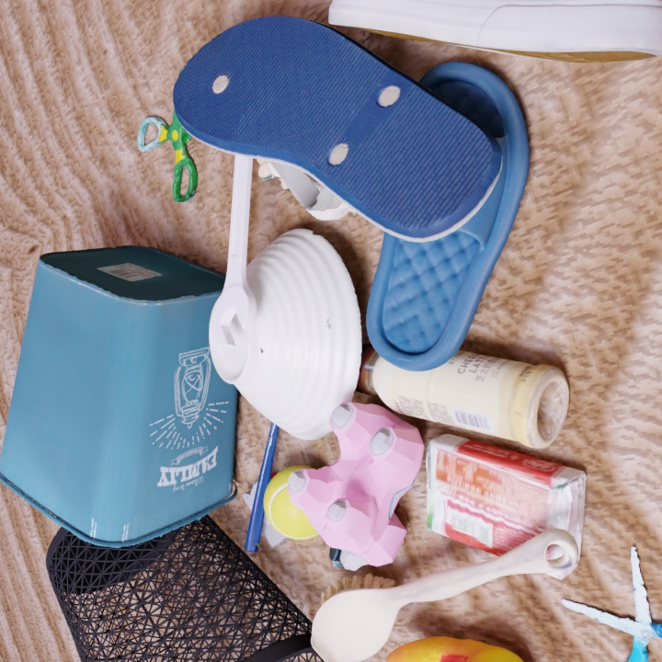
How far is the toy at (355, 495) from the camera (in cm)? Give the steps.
Opposite edges: (355, 402), (355, 569)
Real span parallel to the image plane ≈ 13.1 cm
Span in the image = 569 - 402 = 167 px
Focal length ≈ 840 px
Depth = focal length × real span / span in the image = 840 × 13.1 / 167 = 65.9 cm
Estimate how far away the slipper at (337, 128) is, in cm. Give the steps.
Opposite edges: (196, 52), (489, 193)
Real span parallel to the image plane ≈ 22.8 cm
Span in the image = √((489 - 196)² + (193 - 52)²) = 325 px
Depth = focal length × real span / span in the image = 840 × 22.8 / 325 = 58.9 cm
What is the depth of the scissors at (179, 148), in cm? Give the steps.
Opposite edges: (145, 118), (196, 192)
Real span parallel to the image plane ≈ 8.6 cm
Span in the image = √((196 - 145)² + (192 - 118)²) = 90 px
Depth = focal length × real span / span in the image = 840 × 8.6 / 90 = 80.3 cm
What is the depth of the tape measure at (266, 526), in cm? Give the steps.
Opposite edges: (241, 494), (279, 545)
Real span parallel to the image plane ≈ 6.1 cm
Span in the image = √((279 - 241)² + (545 - 494)²) = 64 px
Depth = focal length × real span / span in the image = 840 × 6.1 / 64 = 80.1 cm
